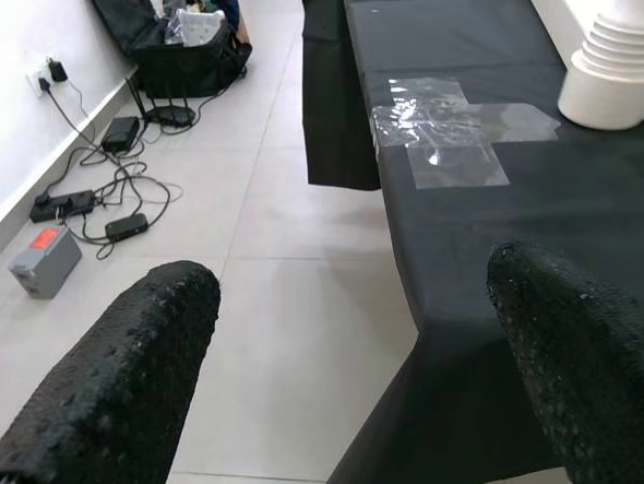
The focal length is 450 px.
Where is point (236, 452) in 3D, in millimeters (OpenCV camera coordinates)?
(-156, 385, 818)

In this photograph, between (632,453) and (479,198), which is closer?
(632,453)

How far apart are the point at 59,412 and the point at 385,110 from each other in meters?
0.383

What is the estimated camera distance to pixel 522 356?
3.37 inches

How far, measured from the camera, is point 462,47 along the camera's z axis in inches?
18.42

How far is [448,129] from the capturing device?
0.372 m

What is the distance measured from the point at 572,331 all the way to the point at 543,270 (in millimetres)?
14

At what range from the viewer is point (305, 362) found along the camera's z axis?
940 mm

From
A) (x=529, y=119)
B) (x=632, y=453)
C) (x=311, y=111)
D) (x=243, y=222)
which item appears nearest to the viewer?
(x=632, y=453)

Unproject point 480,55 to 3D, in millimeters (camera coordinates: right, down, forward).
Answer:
(164, -193, 453)

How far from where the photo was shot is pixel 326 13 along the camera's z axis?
2.716 feet

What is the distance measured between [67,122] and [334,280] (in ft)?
3.654

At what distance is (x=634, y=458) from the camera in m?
0.060

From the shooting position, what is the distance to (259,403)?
879mm

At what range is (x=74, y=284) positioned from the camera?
1.134 m

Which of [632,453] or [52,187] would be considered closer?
[632,453]

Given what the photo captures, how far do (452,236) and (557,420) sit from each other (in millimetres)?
213

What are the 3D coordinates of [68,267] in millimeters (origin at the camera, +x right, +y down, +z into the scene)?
(-655, 64, 1150)

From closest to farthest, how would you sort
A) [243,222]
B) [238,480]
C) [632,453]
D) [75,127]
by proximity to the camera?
1. [632,453]
2. [238,480]
3. [243,222]
4. [75,127]

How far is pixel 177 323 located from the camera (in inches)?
3.10

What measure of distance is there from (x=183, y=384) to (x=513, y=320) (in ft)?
0.213

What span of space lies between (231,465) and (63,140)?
1.254 meters
